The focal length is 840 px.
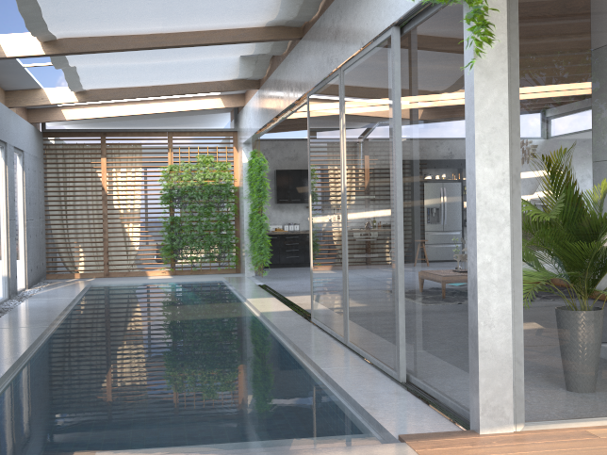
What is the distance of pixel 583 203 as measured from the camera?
4989 mm

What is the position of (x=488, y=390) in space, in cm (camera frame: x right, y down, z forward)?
(107, 94, 484)

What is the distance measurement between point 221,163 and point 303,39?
26.7 feet

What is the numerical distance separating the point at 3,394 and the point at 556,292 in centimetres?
428

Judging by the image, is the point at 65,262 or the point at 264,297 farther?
the point at 65,262

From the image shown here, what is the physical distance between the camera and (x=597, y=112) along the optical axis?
4.99 metres

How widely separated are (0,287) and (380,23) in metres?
8.35

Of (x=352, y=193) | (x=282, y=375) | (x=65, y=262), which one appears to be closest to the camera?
(x=282, y=375)

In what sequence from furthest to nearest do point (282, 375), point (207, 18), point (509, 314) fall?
point (207, 18) > point (282, 375) > point (509, 314)

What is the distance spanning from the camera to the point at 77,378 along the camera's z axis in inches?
282

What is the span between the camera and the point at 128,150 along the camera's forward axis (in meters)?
18.2

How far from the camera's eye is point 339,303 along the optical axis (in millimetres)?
8480

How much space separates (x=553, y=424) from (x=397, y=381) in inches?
67.3

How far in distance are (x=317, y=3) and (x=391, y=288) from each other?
12.3 feet

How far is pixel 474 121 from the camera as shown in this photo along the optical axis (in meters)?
4.80

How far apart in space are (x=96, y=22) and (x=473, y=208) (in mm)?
5459

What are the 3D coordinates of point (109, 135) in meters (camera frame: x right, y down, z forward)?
(-4.10, -1.95, 17.63)

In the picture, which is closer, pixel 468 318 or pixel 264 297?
pixel 468 318

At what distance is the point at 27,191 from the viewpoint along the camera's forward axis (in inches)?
597

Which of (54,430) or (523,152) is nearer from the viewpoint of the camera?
(523,152)

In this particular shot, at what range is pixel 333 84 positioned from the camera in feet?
28.0

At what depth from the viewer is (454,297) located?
17.9ft

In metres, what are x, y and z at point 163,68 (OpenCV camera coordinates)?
(-2.12, -2.41, 12.60)
